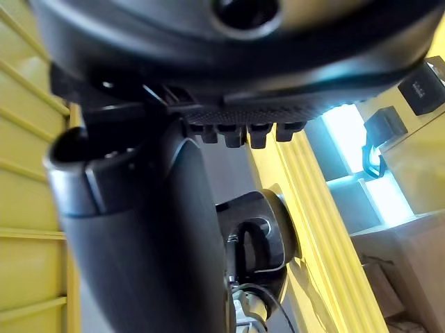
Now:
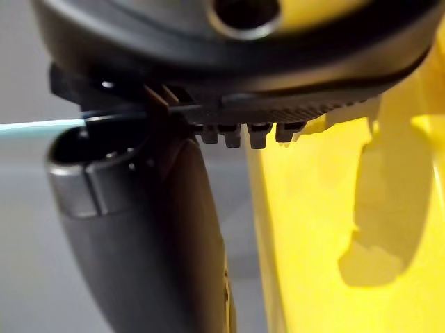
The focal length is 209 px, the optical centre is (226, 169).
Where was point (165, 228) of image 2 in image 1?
on the gripper
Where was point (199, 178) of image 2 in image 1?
on the gripper
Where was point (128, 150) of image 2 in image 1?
on the gripper
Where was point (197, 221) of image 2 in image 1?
on the gripper
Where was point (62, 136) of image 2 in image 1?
on the gripper
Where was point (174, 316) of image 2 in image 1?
on the gripper
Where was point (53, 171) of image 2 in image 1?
on the gripper
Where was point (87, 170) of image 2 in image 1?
on the gripper
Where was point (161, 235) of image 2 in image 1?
on the gripper
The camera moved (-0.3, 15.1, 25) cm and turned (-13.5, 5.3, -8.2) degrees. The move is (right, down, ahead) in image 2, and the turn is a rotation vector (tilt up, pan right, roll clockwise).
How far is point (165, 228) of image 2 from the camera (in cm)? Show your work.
Match in image 1: it moves with the camera, so can't triangulate
Depth by eye: about 5.1 cm
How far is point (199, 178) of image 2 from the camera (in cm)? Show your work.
Match in image 1: it moves with the camera, so can't triangulate
Depth by eye: about 7.4 cm
